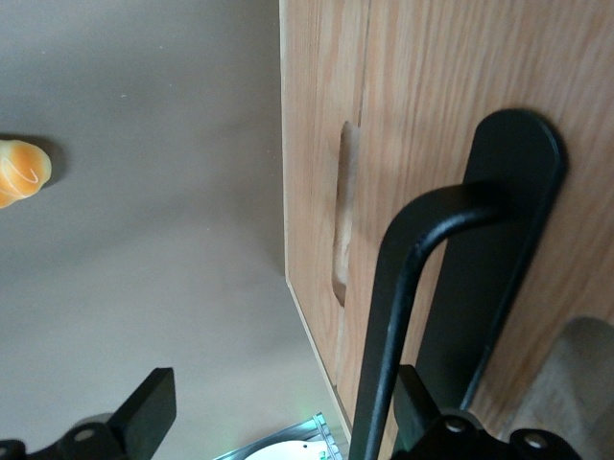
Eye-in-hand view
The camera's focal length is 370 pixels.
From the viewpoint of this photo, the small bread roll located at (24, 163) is 27.2 centimetres away.
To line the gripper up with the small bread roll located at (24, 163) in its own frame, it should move 19.7 centimetres to the left and 8.6 centimetres up.
